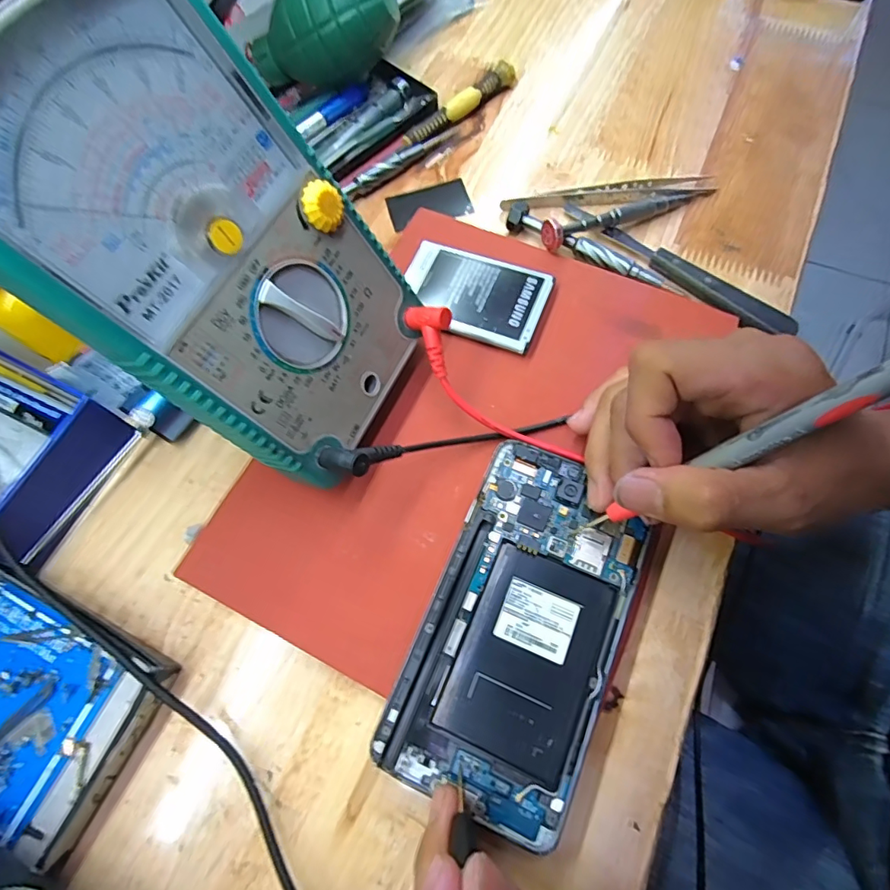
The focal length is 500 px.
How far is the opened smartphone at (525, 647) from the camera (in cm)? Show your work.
Edges: (567, 459), (424, 793)
Actual size across the view: about 15.4 cm
Size in the image = sqrt((567 - 424)^2 + (793 - 459)^2) = 363 px
Distance from the camera = focal length * actual size / size in the image = 500 * 15.4 / 363 = 21.2 cm
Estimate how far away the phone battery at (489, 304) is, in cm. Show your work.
Edges: (404, 274), (541, 316)
Actual size across the view: about 8.0 cm
Size in the image = sqrt((541 - 404)^2 + (316 - 274)^2) = 143 px
Distance from the camera = focal length * actual size / size in the image = 500 * 8.0 / 143 = 28.0 cm
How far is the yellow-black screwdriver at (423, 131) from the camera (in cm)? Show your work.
Edges: (349, 197), (514, 67)
Actual size across the view: about 14.0 cm
Size in the image = sqrt((514 - 349)^2 + (197 - 67)^2) = 210 px
Distance from the camera = focal length * actual size / size in the image = 500 * 14.0 / 210 = 33.3 cm
